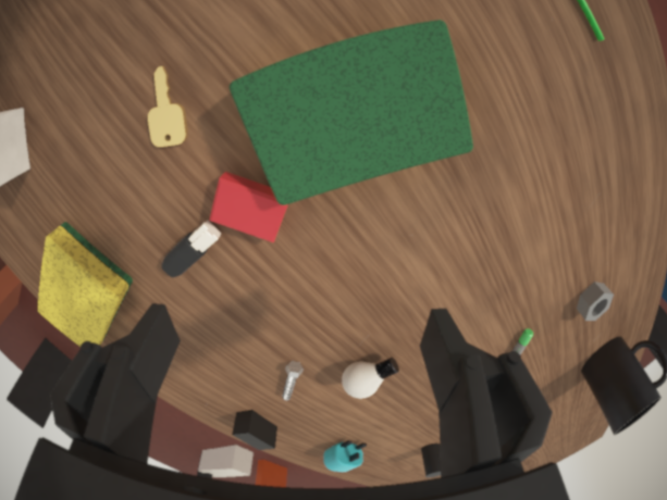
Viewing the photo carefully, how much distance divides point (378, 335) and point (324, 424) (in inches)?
6.46

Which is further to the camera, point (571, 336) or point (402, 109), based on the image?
point (571, 336)

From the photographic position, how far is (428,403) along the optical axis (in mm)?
283

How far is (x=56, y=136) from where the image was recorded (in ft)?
0.416

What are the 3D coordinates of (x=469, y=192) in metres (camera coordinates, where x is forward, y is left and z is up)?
(0.158, -0.078, 0.033)

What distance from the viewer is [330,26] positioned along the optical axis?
112mm

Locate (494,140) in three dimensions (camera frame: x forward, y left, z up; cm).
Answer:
(14.1, -8.8, 6.0)

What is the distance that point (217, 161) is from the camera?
0.146 metres

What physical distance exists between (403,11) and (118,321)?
0.303 metres

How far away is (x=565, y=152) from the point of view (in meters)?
0.141

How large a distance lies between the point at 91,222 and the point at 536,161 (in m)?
0.292

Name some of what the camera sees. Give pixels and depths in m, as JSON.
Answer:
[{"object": "plug", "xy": [189, 249], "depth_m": 0.160}, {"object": "bolt", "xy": [293, 372], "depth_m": 0.224}, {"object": "block", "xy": [247, 207], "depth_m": 0.147}, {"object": "bulb", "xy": [367, 376], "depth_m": 0.213}, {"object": "sponge", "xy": [356, 110], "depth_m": 0.111}, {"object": "key", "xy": [167, 115], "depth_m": 0.128}]

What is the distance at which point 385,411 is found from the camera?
287 mm

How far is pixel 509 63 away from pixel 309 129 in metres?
0.113

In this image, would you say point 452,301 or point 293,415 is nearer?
point 452,301

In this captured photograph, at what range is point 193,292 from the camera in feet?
0.638

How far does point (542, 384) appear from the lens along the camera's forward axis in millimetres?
287

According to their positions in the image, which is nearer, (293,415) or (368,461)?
(293,415)
